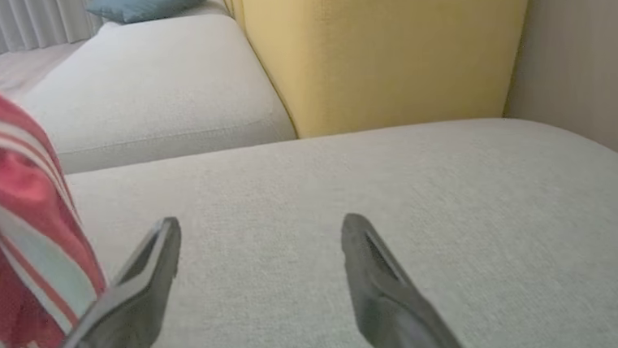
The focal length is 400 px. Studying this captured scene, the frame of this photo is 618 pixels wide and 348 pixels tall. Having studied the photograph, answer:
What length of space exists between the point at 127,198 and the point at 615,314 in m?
0.373

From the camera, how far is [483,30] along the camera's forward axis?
0.580 meters

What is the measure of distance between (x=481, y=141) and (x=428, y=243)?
8.22 inches

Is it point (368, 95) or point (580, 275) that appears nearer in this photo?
point (580, 275)

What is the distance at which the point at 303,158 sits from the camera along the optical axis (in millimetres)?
428

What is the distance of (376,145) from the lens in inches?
17.73

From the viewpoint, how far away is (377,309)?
82 millimetres

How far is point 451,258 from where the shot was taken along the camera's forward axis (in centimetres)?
28.3

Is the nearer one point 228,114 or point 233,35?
point 228,114

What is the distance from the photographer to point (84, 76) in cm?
81.2

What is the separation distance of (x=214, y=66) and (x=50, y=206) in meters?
0.726

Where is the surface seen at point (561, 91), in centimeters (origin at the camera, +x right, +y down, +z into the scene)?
(33.0, -10.8, 57.6)

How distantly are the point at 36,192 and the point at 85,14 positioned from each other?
3.857 m

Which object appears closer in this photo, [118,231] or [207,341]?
[207,341]

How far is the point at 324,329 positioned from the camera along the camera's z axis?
0.233 meters

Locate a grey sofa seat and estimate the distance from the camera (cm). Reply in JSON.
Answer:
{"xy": [384, 197], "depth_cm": 34.9}

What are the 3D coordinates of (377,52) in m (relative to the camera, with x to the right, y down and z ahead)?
(0.089, -0.161, 0.559)

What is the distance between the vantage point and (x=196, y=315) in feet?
0.782
